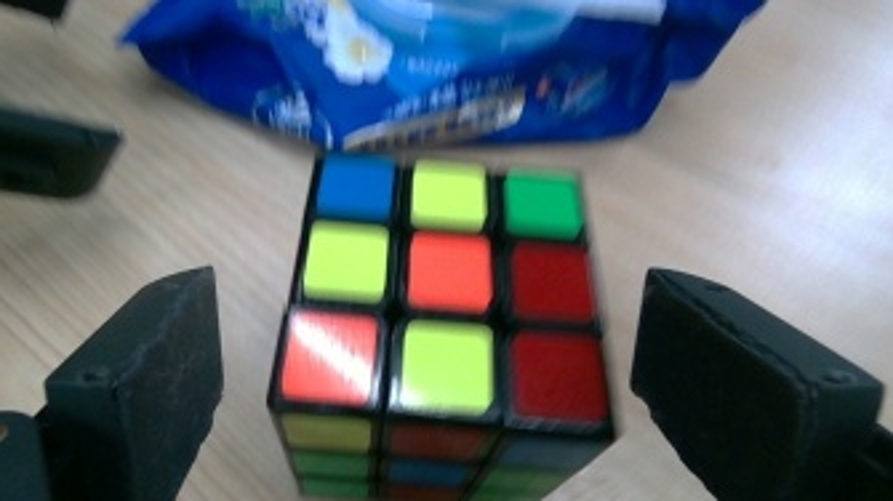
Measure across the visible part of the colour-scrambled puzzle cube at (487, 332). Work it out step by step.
Physical span ≈ 5.0 cm
Endpoints: (284, 324), (601, 337)
Span in the image = √((601 - 284)² + (337 - 324)²) = 317 px
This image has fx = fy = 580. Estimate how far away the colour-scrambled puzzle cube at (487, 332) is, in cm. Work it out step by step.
Distance from the camera = focal length × physical span / span in the image = 580 × 5.0 / 317 = 9.1 cm
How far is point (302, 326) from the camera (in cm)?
8.8
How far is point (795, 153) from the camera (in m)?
0.190
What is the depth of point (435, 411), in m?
0.084
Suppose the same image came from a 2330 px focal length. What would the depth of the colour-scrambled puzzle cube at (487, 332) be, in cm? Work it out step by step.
Distance from the camera = focal length × physical span / span in the image = 2330 × 5.0 / 317 = 36.8 cm
